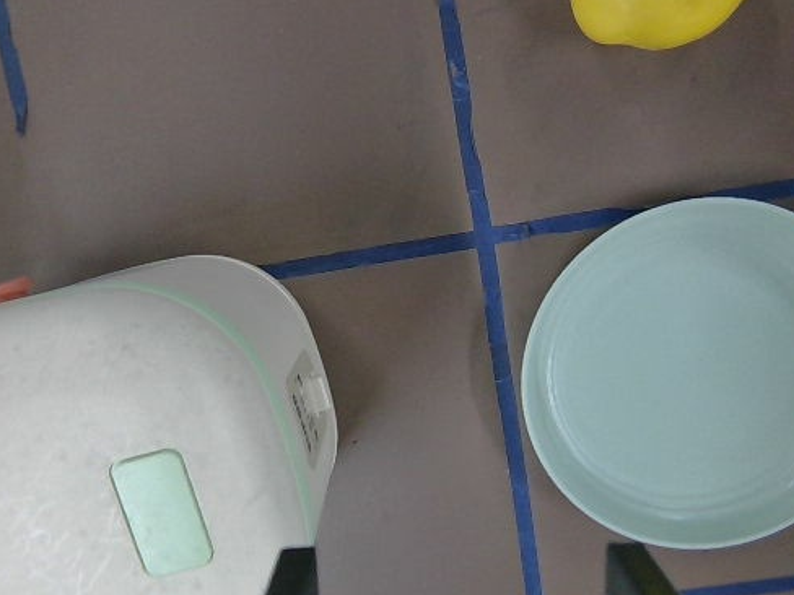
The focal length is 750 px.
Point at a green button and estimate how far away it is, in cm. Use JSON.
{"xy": [152, 483], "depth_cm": 26.2}
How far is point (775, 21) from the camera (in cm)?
40.0
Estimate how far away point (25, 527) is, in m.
0.27
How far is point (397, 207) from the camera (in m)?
0.43
